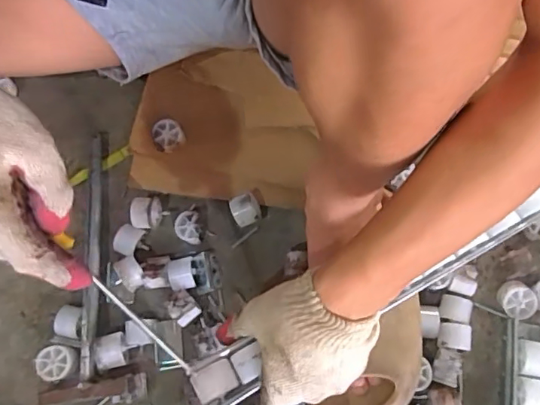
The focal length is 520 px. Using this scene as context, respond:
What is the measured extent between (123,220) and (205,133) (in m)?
0.140

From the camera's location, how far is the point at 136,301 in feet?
1.940

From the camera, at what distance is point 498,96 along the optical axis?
30.6 cm

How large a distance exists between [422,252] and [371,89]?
121 mm

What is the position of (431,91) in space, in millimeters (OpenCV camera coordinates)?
(85, -58, 269)

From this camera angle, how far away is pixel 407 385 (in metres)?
0.468

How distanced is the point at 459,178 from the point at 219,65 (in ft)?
1.292

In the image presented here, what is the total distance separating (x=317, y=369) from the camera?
399 millimetres

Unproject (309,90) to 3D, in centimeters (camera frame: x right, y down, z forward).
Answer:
(2.5, -7.0, 32.5)

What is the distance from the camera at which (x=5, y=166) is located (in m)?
0.319

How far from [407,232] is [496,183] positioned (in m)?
0.065

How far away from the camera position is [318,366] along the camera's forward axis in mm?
398

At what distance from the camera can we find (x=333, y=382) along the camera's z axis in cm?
40.6

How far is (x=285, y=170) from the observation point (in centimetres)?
61.4

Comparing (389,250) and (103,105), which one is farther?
(103,105)

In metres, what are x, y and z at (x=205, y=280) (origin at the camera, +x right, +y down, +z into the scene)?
(-0.073, 0.088, 0.597)

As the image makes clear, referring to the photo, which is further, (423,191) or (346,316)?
(346,316)

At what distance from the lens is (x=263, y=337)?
41.3 centimetres

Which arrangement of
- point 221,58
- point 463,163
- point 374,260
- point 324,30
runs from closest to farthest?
point 324,30 → point 463,163 → point 374,260 → point 221,58

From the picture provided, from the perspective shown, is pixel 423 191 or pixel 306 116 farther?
pixel 306 116

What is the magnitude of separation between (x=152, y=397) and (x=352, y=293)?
30.4 centimetres

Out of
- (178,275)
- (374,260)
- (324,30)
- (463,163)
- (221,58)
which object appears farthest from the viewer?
(221,58)

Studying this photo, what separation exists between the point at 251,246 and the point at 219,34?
23.3 centimetres
